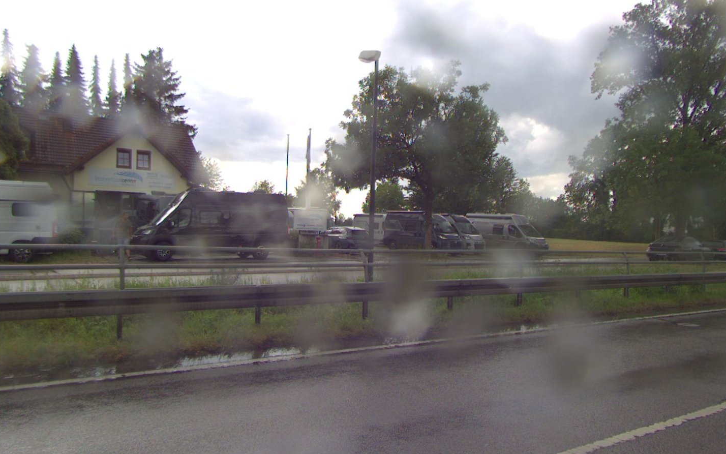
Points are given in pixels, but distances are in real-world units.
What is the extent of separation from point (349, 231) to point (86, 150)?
609 inches

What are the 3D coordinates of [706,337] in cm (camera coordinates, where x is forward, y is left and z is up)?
(827, -542, -169)

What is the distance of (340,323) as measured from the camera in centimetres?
795

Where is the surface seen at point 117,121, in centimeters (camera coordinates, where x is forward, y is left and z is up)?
(3330, 1682, 695)

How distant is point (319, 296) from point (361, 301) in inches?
45.2

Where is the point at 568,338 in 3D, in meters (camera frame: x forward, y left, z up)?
(11.21, -4.45, -2.35)

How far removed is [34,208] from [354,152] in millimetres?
14783

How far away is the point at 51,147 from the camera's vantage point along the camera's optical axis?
92.3 feet

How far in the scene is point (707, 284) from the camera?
16245 millimetres

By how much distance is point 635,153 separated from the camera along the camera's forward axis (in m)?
44.3

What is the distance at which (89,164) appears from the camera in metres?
28.3

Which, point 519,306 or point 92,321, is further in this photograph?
point 519,306

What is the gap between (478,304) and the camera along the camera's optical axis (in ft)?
32.2

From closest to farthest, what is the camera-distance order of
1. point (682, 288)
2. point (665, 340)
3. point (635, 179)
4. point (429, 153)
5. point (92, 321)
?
point (92, 321), point (665, 340), point (682, 288), point (429, 153), point (635, 179)

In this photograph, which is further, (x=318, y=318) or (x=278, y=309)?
(x=278, y=309)

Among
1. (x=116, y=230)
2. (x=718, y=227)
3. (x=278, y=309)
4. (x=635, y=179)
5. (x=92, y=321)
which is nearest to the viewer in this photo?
(x=92, y=321)

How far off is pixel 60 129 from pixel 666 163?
46047mm

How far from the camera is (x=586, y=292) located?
1279cm

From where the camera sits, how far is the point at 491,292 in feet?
36.5

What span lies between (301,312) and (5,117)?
18.9m

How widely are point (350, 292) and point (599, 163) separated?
4357 centimetres

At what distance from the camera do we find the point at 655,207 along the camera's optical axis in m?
46.4

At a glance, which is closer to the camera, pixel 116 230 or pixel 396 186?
pixel 116 230
